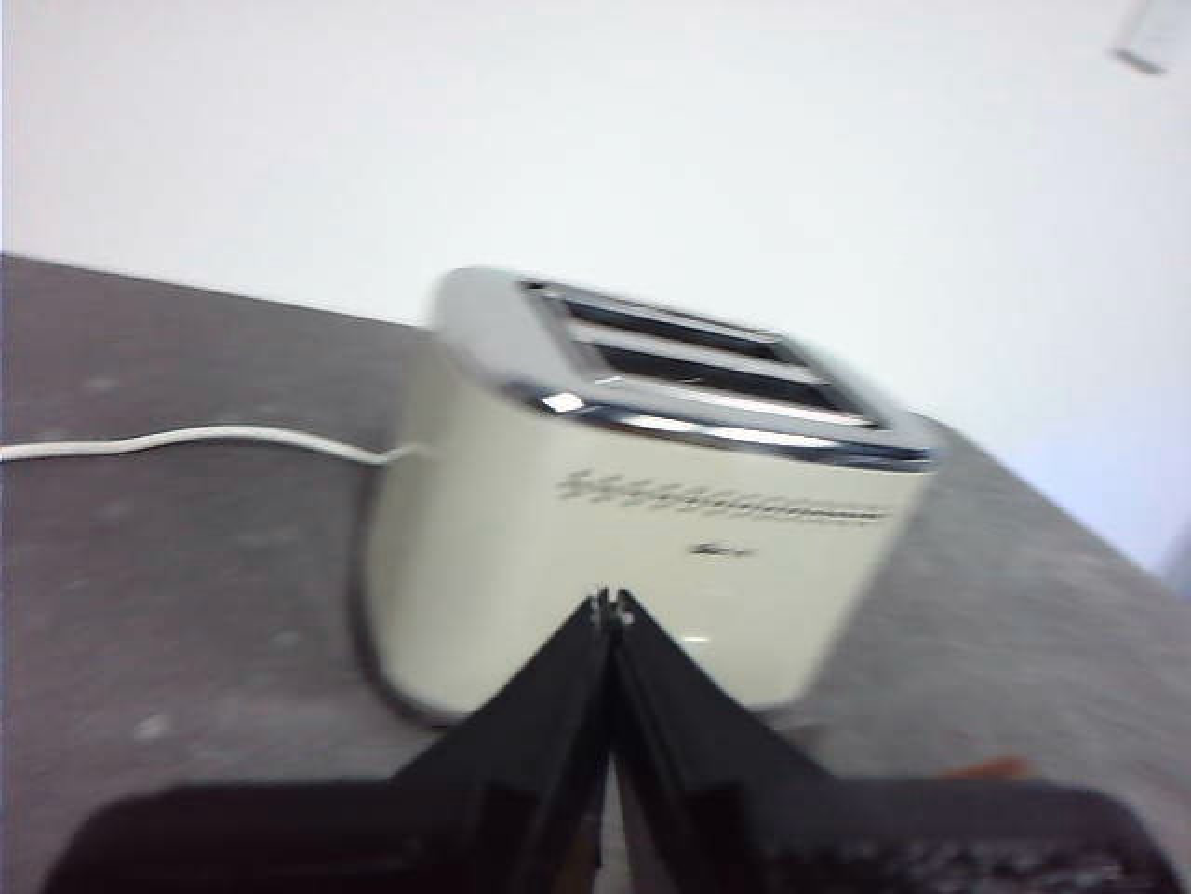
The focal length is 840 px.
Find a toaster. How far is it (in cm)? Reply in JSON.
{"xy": [689, 460], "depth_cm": 33.5}
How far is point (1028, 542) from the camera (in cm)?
85.4
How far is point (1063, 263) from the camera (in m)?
1.035
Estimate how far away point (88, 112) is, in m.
0.647
